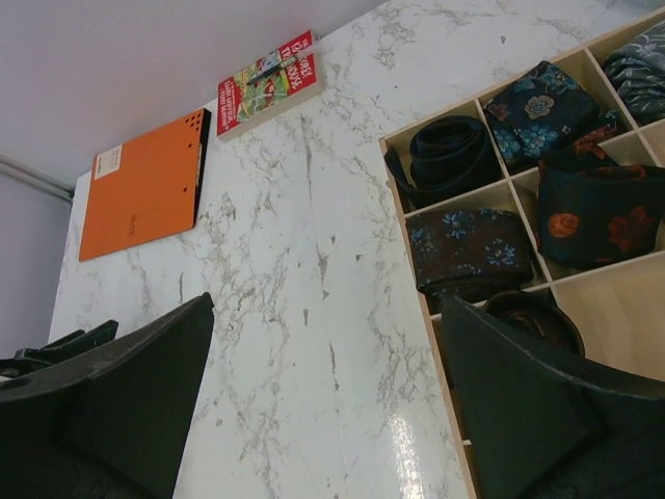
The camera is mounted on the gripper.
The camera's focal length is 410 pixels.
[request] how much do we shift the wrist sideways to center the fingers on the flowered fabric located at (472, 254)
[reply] 13.0 cm to the right
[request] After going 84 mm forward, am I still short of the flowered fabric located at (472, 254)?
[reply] Yes
